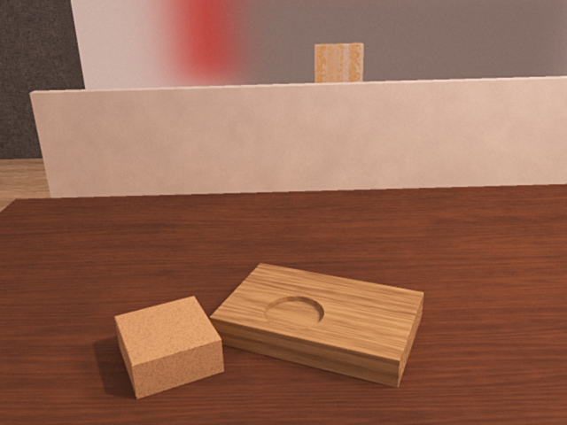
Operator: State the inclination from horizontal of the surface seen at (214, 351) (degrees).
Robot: ~90 degrees
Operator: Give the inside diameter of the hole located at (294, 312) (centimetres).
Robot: ~5 centimetres
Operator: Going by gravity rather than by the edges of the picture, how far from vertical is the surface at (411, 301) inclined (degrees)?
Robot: ~90 degrees
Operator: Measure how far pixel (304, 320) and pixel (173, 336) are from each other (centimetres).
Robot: ~12 centimetres
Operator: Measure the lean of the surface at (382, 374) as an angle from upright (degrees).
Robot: ~0 degrees
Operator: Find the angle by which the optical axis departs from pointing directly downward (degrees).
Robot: ~67 degrees
